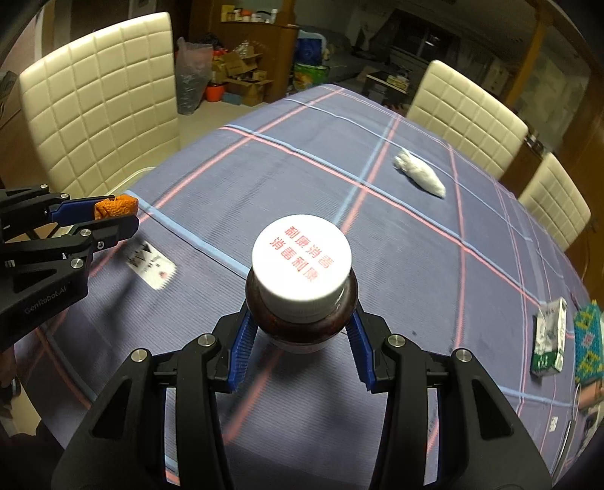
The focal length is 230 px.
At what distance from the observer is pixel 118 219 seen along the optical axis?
11.5cm

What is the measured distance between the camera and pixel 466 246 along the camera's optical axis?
9.86 inches

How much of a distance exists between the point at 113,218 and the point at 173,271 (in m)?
0.064

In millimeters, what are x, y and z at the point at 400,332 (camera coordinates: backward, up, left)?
(-168, -74, -81)

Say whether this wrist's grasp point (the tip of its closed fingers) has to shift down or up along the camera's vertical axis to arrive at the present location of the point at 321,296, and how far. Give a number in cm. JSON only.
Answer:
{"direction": "up", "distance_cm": 2.2}

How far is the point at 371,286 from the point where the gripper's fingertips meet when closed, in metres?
0.082

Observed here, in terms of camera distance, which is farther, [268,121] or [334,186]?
[268,121]

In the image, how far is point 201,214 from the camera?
19.5cm

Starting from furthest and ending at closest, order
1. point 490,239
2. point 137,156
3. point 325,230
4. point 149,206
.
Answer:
point 137,156 > point 490,239 > point 149,206 > point 325,230

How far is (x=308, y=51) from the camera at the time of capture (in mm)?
1987

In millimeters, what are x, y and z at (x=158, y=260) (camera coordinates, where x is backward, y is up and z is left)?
(-160, -15, 114)

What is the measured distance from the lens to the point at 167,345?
127 mm

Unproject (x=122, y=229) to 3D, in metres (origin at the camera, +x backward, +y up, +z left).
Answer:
(-0.121, 0.008, 0.119)

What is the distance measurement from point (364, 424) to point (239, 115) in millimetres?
2203

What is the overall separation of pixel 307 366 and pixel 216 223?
137 mm

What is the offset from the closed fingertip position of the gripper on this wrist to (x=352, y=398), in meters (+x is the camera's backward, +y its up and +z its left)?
(-0.003, -0.072, -0.034)

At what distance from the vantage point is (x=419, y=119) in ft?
1.986

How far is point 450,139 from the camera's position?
23.33 inches

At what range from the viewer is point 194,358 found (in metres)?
0.064

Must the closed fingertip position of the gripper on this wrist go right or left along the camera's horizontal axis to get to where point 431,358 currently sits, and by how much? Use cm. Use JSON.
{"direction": "right", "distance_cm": 4.6}

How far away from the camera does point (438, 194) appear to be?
0.290 m

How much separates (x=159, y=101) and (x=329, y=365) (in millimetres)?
640

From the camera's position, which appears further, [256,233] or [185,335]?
[256,233]

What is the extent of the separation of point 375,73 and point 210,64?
2.415m

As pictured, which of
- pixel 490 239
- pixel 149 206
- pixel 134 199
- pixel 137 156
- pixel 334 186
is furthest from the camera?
pixel 137 156

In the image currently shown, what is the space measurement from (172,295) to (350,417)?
154 millimetres
